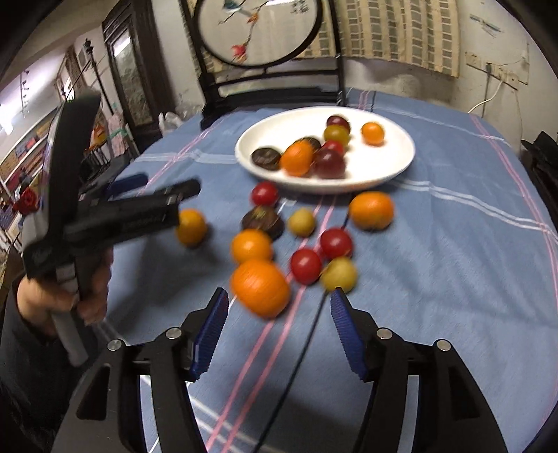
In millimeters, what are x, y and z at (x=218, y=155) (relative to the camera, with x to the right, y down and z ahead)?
(-109, -145, 350)

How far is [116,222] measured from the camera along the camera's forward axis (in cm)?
10.3

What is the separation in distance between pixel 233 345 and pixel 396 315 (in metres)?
0.129

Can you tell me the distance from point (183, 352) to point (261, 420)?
0.097 metres

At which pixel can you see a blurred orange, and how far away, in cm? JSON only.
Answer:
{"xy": [261, 288], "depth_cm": 13.9}

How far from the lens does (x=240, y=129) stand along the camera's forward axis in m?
0.409

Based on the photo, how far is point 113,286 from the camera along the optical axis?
204 millimetres

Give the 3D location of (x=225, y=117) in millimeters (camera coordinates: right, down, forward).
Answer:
(-144, -314, 492)

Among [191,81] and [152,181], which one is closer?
[152,181]

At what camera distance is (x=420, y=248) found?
17.2 centimetres

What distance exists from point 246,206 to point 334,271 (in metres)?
0.136

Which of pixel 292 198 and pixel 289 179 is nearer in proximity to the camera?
pixel 289 179

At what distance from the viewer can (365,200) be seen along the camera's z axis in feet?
0.592

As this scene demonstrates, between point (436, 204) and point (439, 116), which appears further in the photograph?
point (439, 116)

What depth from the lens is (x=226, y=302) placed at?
0.355 ft

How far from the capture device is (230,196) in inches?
10.46

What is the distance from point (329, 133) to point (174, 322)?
0.962ft

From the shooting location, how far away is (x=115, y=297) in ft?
0.636
